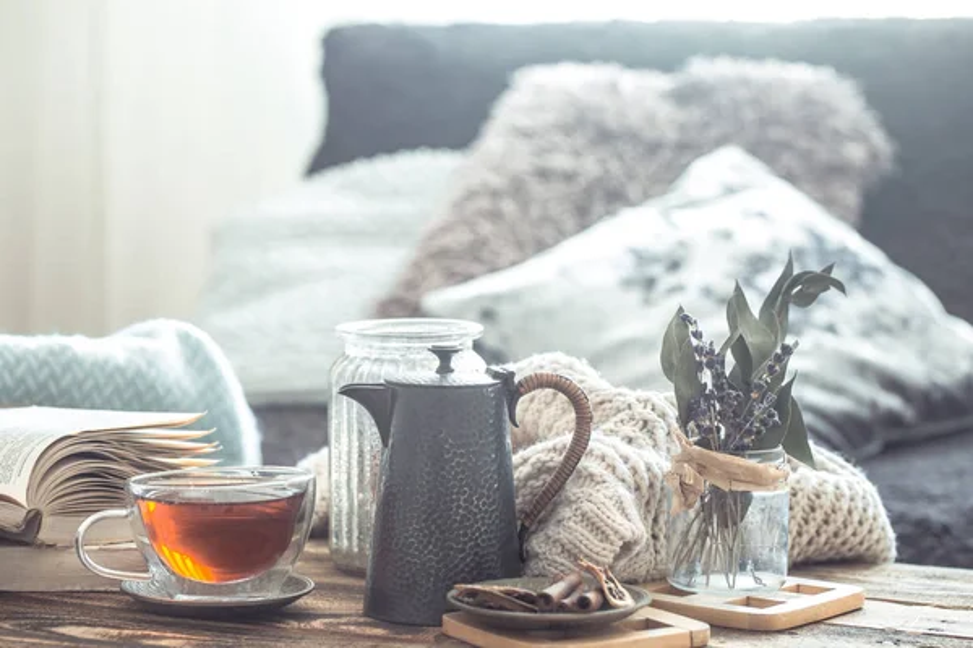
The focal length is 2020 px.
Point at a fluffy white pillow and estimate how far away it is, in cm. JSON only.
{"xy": [315, 269], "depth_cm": 210.7}
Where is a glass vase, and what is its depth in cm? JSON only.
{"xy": [357, 425], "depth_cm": 122.2}
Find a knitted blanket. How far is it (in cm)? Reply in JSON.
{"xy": [634, 485], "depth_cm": 116.9}
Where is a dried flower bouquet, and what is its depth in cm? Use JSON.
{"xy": [737, 438], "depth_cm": 112.5}
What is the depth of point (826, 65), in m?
2.05
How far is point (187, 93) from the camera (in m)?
2.93
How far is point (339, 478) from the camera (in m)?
1.24
